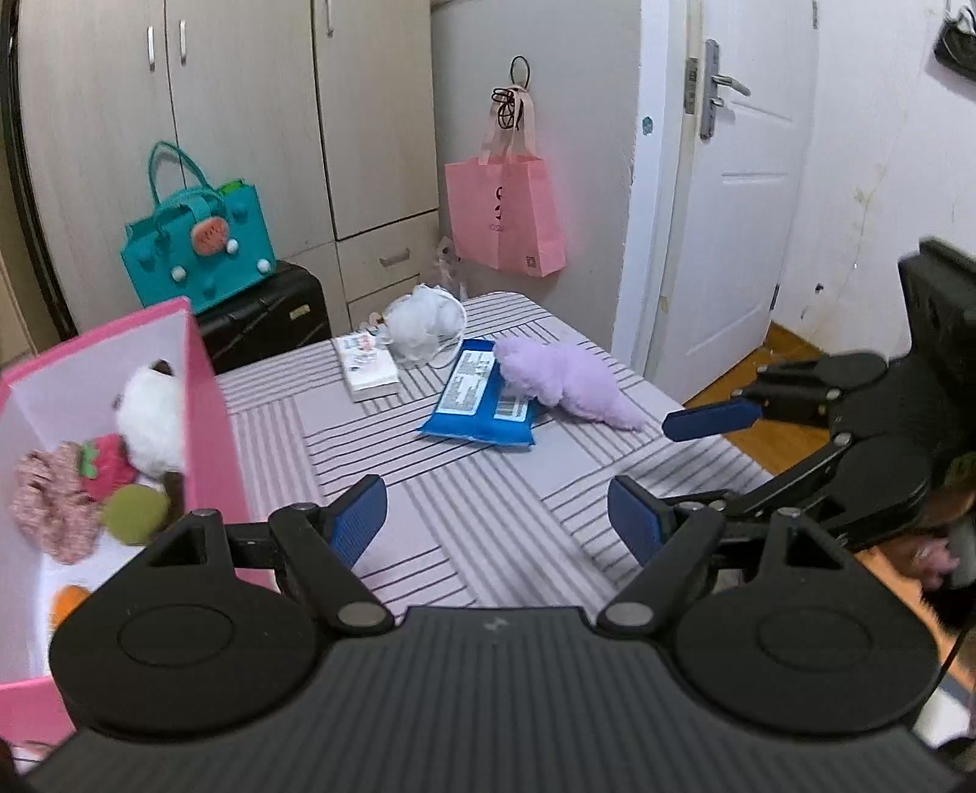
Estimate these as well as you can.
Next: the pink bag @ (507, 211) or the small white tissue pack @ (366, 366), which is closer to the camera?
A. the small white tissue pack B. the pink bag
A. the small white tissue pack
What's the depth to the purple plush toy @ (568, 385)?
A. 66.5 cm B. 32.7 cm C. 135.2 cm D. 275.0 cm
B. 32.7 cm
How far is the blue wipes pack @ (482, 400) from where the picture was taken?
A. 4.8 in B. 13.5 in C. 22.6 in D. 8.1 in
B. 13.5 in
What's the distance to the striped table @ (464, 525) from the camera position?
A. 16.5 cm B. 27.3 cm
B. 27.3 cm
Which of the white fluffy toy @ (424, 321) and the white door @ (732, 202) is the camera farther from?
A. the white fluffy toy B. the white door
B. the white door
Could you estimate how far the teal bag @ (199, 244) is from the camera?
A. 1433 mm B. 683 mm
B. 683 mm
